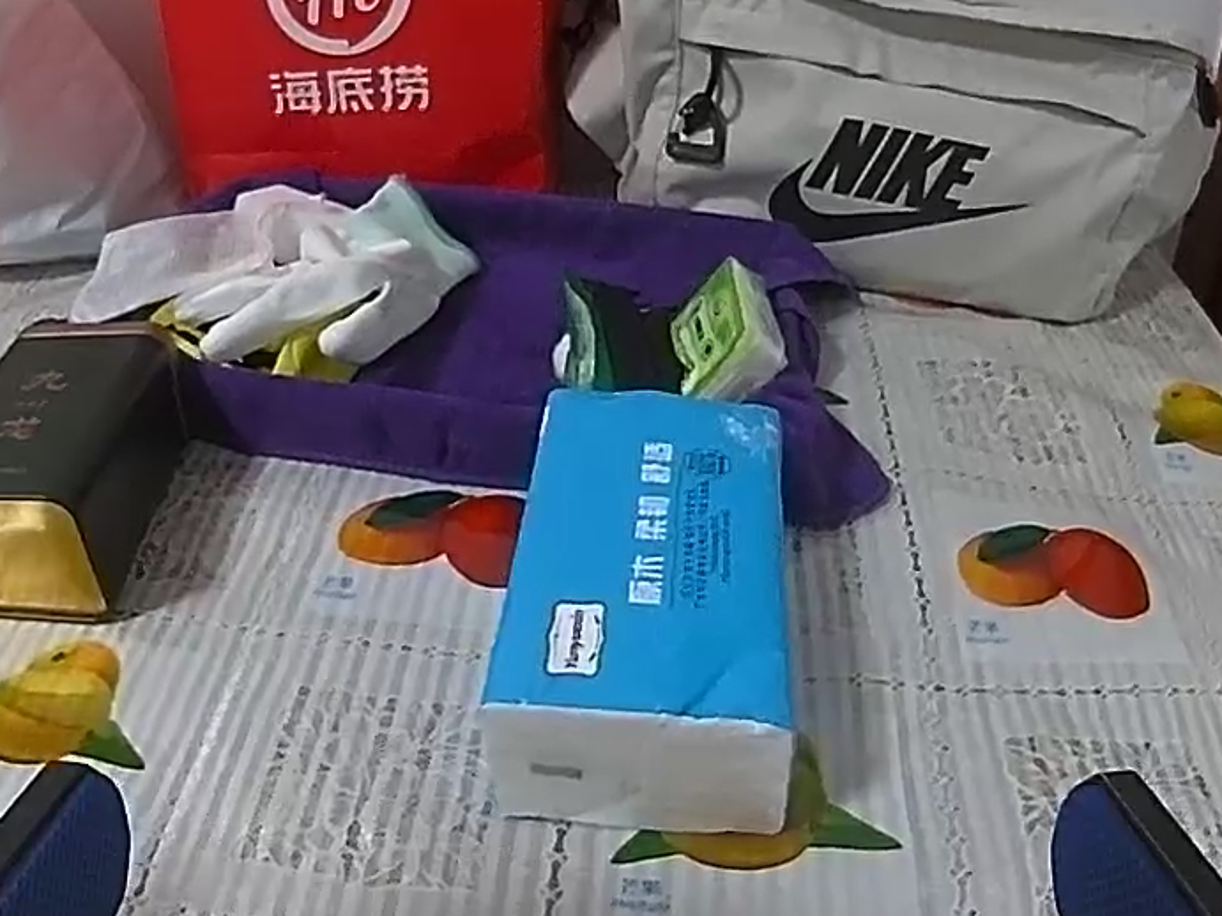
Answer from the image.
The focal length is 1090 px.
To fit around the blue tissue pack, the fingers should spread 0.09 m.
